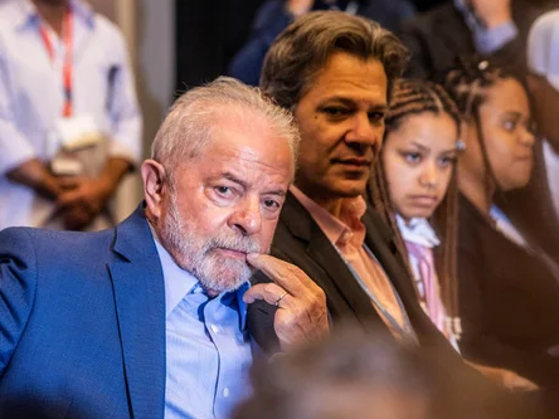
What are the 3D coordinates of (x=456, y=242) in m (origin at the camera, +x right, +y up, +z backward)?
(0.54, -0.10, -3.77)

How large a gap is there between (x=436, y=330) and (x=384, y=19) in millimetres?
1877

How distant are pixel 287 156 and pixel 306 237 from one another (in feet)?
1.15

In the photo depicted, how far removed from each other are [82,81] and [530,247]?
6.55 ft

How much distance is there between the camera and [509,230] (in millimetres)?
3929

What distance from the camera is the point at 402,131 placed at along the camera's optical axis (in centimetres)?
353

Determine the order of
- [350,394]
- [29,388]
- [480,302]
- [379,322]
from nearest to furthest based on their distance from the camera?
1. [350,394]
2. [29,388]
3. [379,322]
4. [480,302]

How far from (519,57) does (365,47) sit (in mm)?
1196

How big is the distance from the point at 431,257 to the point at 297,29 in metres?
0.89

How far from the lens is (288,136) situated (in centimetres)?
265

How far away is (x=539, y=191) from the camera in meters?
4.07

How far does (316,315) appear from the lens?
2534 millimetres

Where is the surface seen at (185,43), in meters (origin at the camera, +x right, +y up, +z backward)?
(-0.44, 0.78, -5.76)

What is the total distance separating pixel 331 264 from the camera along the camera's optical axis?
115 inches

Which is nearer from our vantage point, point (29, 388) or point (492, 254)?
point (29, 388)

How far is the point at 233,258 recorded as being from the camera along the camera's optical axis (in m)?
2.57

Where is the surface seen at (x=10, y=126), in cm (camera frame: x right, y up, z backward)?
(-104, 32, -473)

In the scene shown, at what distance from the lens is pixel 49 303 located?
8.16 ft

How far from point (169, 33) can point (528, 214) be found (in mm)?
2441

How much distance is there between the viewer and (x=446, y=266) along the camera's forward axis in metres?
3.72

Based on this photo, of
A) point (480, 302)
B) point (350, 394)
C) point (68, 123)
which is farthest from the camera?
point (68, 123)

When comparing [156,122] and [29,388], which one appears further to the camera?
[156,122]
